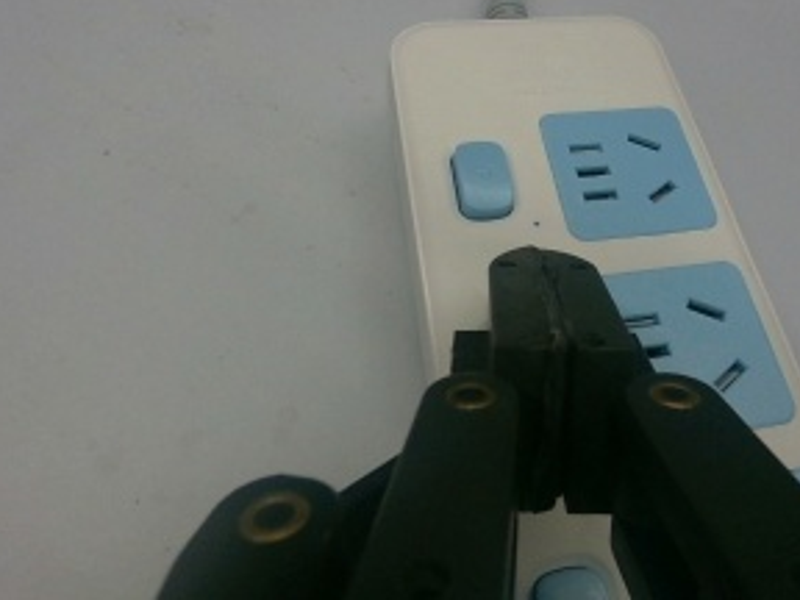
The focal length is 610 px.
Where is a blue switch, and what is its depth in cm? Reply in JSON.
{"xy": [484, 187], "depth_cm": 12.5}
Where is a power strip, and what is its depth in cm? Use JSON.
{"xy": [556, 162], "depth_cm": 13.2}
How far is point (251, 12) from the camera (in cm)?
18.4
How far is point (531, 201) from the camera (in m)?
0.127
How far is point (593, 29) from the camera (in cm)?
15.5
